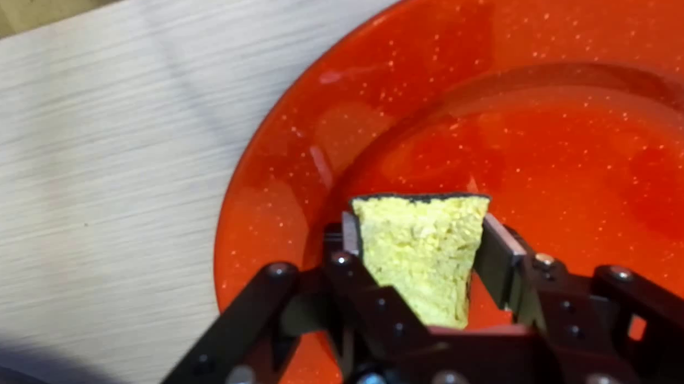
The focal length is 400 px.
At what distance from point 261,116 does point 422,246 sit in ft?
0.261

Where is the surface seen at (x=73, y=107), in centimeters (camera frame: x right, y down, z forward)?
(-10.4, -3.3, 15.5)

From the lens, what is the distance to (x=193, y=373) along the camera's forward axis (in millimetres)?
83

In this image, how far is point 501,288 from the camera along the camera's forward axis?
13.9 cm

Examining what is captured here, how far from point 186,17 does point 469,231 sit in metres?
0.128

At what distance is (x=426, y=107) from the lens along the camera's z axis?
14.2 cm

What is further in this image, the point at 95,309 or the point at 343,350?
the point at 95,309

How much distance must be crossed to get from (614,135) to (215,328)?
155mm

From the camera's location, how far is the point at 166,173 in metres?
0.168

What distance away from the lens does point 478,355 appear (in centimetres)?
9.1

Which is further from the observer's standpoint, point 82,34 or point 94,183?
point 94,183

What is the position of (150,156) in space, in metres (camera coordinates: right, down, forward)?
(-0.079, -0.015, 0.164)

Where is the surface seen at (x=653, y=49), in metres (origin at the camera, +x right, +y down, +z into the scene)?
(0.100, -0.046, 0.130)

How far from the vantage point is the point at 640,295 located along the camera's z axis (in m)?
0.109

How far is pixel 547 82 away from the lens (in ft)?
0.466

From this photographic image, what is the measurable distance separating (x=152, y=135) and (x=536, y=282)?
0.146 m

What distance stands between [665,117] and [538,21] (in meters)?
0.068

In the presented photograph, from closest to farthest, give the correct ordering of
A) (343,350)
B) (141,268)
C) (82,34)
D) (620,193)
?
(343,350) → (82,34) → (620,193) → (141,268)

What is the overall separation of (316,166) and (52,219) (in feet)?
0.418

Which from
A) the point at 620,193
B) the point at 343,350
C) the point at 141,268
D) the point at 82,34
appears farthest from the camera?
the point at 141,268

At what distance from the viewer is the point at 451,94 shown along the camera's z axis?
5.51 inches

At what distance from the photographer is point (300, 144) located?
0.141 meters

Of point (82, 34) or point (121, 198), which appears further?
point (121, 198)
